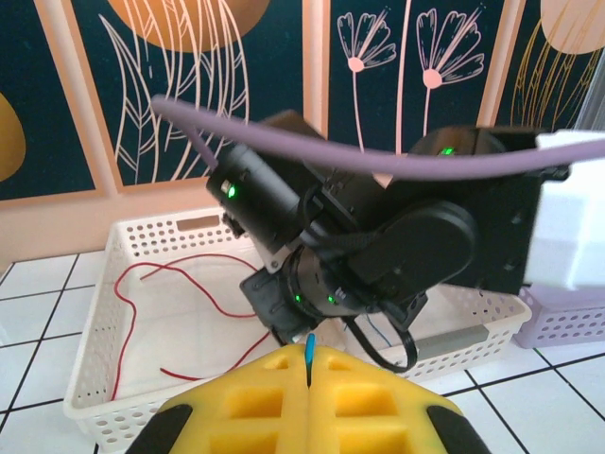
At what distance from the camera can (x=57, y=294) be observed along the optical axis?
1.808 feet

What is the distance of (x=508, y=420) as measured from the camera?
1.236 feet

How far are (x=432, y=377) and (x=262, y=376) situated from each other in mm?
400

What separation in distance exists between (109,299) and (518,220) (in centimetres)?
46.4

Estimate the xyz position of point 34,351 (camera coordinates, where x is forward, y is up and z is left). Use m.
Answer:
(0.462, -0.153, 0.332)

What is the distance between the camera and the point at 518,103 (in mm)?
727

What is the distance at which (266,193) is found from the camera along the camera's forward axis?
0.672 ft

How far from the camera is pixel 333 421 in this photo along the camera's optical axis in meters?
0.061

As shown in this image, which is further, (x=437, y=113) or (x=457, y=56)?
(x=437, y=113)

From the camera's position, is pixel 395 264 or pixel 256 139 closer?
pixel 256 139

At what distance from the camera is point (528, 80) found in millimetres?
708

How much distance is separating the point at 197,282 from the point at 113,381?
0.183 meters

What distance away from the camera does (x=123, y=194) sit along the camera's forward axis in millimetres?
615

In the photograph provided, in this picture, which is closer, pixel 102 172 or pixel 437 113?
pixel 102 172

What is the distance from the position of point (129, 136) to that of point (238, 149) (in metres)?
0.446

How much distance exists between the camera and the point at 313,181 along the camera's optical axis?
0.197 m

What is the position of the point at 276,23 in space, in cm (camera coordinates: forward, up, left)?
(54.8, 30.3, 3.6)
